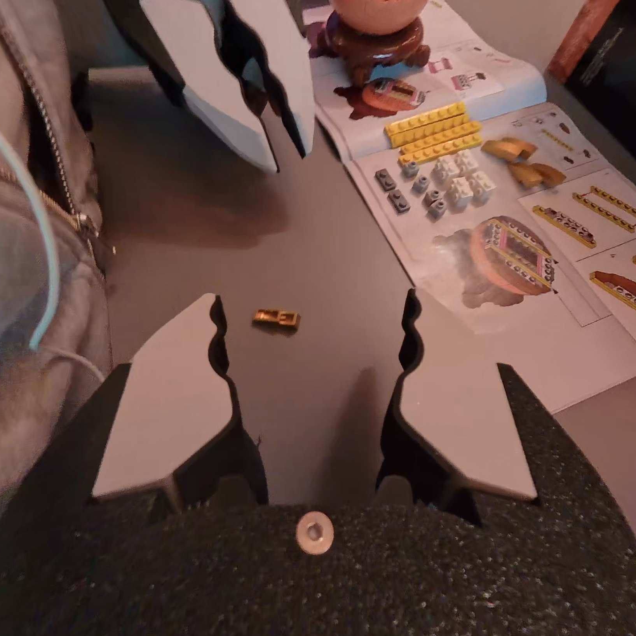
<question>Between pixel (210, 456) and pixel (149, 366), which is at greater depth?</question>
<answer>pixel (149, 366)</answer>
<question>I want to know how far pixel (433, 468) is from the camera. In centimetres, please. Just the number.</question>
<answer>6.4</answer>
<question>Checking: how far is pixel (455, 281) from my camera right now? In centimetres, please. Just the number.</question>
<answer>18.6</answer>
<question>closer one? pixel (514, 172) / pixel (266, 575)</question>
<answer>pixel (266, 575)</answer>
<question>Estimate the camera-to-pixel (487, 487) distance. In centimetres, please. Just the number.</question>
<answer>6.0</answer>
